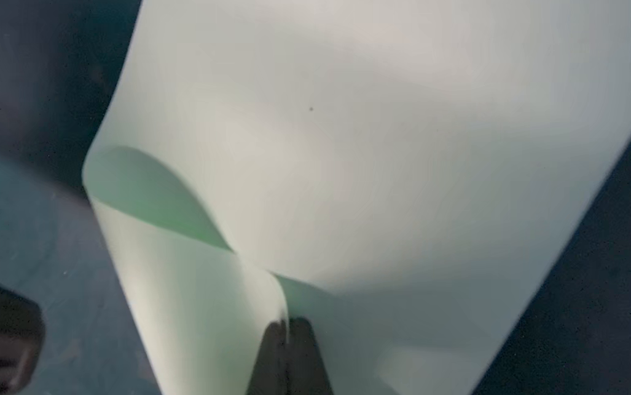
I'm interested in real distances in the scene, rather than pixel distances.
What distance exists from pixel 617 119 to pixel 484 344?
49mm

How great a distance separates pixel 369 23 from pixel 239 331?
74 mm

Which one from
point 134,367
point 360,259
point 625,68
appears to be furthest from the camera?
point 134,367

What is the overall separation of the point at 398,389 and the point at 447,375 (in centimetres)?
1.1

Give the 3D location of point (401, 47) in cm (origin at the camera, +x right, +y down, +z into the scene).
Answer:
(1.7, -2.8, 7.9)

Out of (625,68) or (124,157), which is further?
(124,157)

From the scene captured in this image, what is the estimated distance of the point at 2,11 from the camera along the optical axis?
0.320ft

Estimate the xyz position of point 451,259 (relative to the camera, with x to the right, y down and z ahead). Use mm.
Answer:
(28, 11, 92)

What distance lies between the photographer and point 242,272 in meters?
0.102

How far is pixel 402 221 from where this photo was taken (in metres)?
0.091

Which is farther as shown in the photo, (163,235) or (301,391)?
(163,235)

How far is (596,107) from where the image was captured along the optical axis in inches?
3.03

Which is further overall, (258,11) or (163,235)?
(163,235)

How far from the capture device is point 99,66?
3.79 inches

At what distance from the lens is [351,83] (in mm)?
84

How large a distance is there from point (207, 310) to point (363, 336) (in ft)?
0.125

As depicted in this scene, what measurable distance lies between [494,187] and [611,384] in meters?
0.041

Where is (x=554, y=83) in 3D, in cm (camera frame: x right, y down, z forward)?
(4.3, -2.0, 7.7)

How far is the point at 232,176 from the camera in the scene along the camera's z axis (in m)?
0.095

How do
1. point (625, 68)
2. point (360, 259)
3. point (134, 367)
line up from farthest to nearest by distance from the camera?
1. point (134, 367)
2. point (360, 259)
3. point (625, 68)

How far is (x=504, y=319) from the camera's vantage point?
0.093 m

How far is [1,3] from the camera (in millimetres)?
97

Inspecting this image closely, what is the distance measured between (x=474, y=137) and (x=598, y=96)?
0.070 ft
